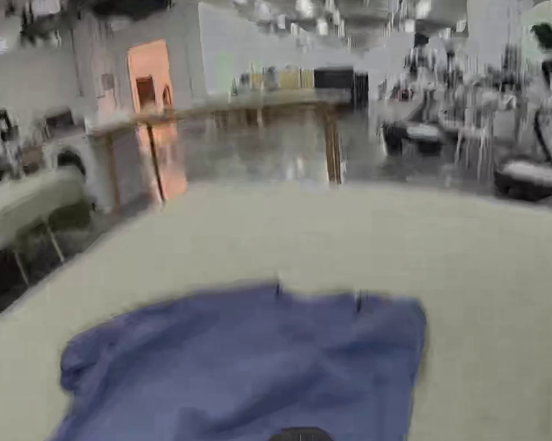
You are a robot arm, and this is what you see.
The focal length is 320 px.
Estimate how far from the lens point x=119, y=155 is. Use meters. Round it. 2.27 meters from the camera.
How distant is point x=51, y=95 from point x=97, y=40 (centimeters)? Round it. Looks like 155 centimeters.
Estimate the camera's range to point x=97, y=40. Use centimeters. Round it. Point x=97, y=40 sits about 592 centimeters away.
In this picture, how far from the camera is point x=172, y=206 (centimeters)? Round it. Around 96 centimeters.
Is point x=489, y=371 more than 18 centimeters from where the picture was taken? Yep
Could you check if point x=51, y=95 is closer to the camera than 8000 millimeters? Yep
